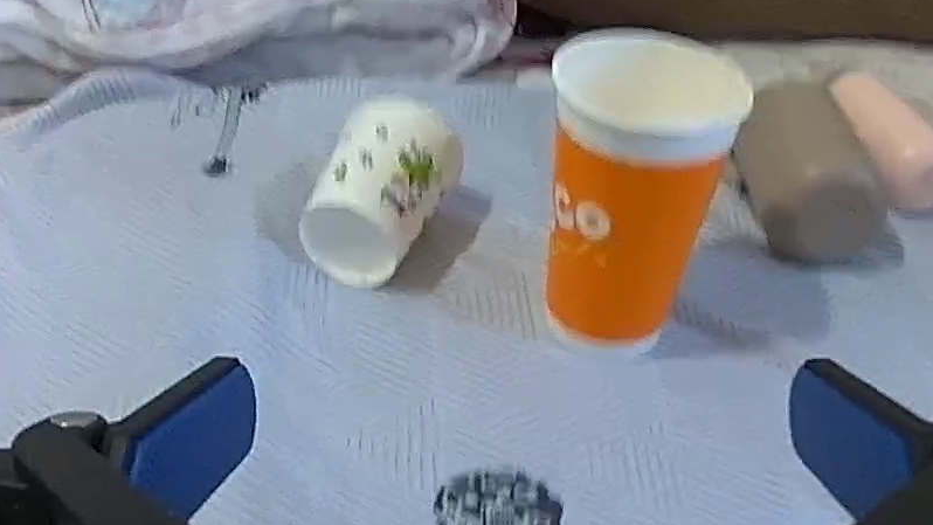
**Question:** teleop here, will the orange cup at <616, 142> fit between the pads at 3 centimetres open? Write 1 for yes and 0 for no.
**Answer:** 0

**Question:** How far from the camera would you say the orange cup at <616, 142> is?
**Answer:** 33.0 centimetres.

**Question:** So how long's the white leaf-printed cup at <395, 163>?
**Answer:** 10.0 centimetres.

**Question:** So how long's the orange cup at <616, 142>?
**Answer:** 14.6 centimetres.

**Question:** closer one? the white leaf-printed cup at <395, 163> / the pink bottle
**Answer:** The white leaf-printed cup.

